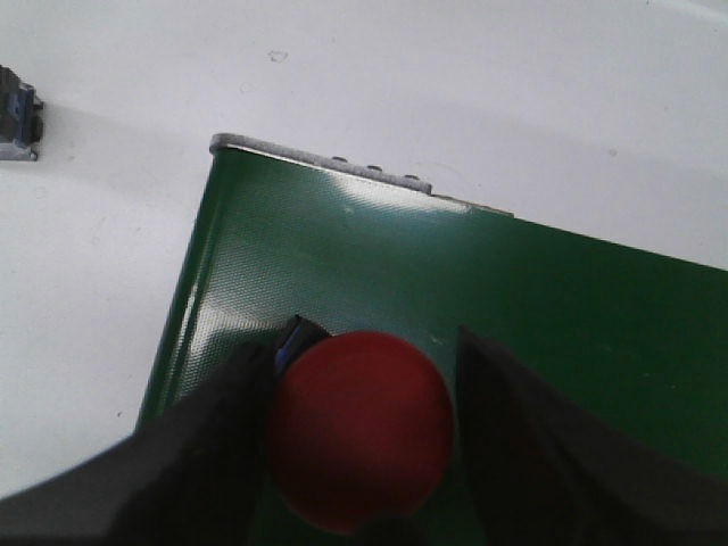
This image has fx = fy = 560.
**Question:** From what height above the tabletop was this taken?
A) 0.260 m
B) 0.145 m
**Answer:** A) 0.260 m

